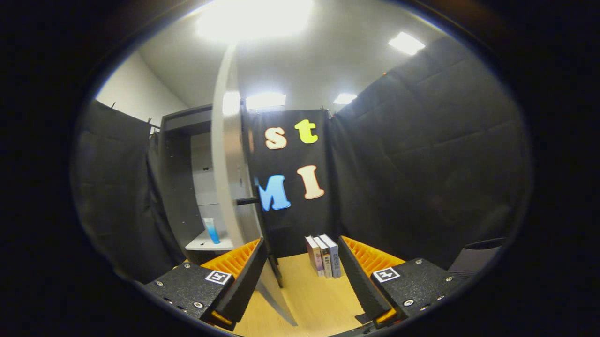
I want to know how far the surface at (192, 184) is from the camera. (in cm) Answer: approximately 70.0 centimetres
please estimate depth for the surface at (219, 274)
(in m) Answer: approximately 0.062 metres
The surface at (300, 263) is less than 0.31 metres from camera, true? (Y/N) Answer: N
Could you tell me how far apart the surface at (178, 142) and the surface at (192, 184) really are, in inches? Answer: approximately 11.1 inches
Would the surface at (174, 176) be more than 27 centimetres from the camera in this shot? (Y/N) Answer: Y
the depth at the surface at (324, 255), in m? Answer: approximately 0.542 metres
